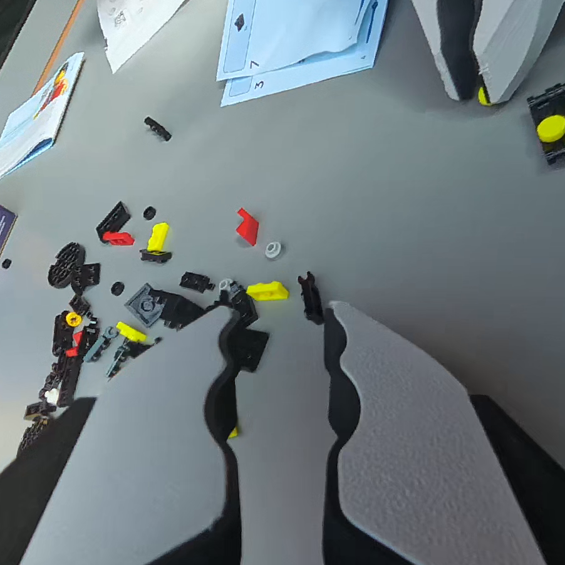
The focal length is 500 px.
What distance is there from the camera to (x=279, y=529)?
159 millimetres

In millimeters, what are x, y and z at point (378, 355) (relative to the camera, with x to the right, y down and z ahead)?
(20, 16, 103)

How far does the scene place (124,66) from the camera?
0.435 metres

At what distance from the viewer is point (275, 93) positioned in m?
0.284

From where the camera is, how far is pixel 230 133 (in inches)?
11.53

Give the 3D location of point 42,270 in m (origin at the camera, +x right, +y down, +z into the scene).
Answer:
(-0.165, -0.004, 0.353)

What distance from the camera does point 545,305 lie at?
0.480ft

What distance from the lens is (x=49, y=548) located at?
6.3 cm

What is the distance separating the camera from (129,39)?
43.9 centimetres

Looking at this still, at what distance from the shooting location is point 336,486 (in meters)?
0.073

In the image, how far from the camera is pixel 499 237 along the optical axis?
166 mm
